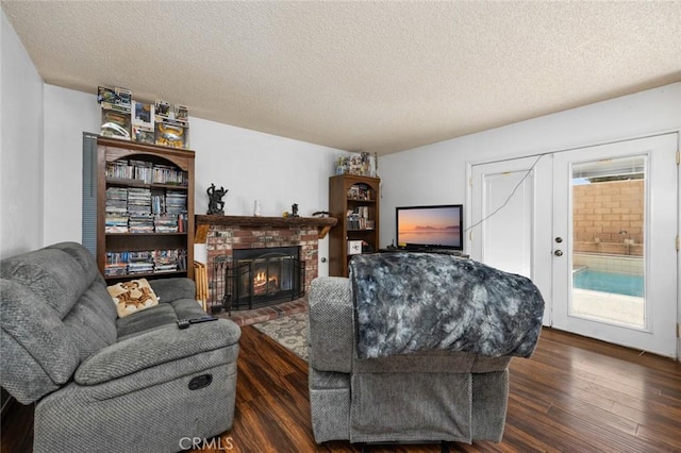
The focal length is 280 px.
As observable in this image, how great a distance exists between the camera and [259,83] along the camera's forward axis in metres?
2.41

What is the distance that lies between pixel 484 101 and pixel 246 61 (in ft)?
7.20

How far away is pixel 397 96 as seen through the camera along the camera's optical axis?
104 inches

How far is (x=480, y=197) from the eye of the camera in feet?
12.1

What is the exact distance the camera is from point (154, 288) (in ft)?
8.02

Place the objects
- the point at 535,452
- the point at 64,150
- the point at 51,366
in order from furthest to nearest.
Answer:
1. the point at 64,150
2. the point at 535,452
3. the point at 51,366

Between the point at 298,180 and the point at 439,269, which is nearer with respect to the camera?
the point at 439,269

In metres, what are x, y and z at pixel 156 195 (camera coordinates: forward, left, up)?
(2.89, 1.88, 0.32)

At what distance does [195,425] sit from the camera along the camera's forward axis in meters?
1.36

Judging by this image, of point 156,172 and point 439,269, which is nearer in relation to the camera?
point 439,269

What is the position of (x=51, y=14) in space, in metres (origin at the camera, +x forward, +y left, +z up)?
(1.63, 1.67, 1.23)

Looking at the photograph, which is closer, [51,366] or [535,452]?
[51,366]

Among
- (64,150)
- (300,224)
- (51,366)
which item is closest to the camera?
(51,366)

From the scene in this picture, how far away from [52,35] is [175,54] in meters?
0.70

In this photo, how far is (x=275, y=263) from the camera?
12.5 feet

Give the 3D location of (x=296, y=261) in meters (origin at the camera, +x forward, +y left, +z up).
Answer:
(4.02, 0.63, -0.49)

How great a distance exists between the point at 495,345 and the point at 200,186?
129 inches

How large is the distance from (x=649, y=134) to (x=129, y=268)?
488cm

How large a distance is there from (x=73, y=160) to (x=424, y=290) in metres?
3.24

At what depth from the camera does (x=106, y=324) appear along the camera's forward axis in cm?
162

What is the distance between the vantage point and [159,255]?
2.82 m

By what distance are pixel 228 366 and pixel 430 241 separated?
320 centimetres

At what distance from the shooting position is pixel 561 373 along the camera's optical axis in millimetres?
2162
